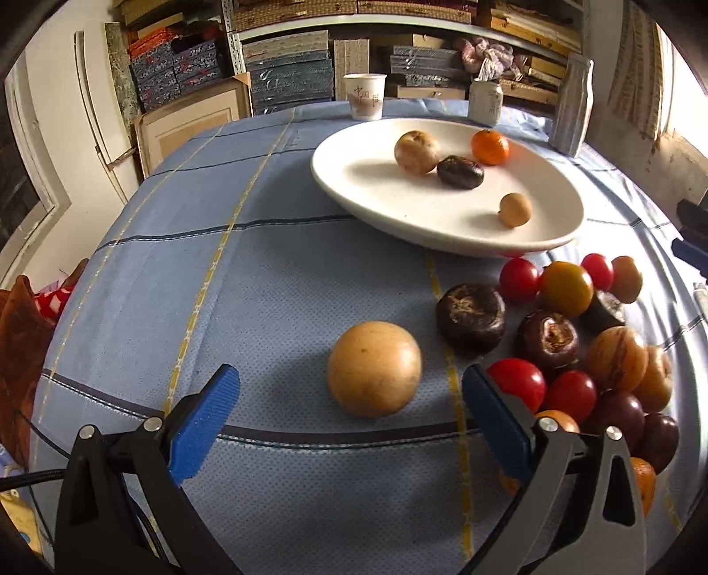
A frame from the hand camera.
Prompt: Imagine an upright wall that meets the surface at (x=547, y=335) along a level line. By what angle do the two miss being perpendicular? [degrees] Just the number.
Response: 4

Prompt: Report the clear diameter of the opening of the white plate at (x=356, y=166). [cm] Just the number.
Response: 24

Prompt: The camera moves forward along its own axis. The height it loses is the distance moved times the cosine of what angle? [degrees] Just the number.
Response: 40

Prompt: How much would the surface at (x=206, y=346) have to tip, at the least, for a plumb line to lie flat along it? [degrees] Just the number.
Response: 90

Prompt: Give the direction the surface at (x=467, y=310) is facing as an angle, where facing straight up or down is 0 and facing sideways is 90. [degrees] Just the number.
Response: 6

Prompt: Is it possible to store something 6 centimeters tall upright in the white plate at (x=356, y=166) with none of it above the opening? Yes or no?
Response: No

